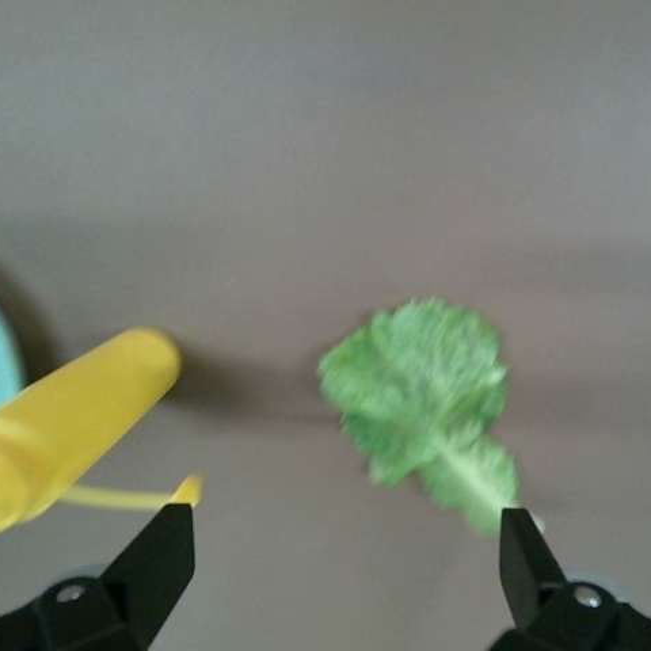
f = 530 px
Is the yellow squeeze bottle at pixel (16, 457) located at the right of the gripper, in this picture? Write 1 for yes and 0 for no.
0
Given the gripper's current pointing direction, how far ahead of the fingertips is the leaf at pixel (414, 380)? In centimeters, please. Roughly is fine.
~16 cm.
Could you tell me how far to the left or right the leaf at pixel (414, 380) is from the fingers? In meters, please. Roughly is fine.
0.03 m to the right.
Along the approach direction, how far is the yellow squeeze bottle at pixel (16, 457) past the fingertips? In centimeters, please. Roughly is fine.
~5 cm.
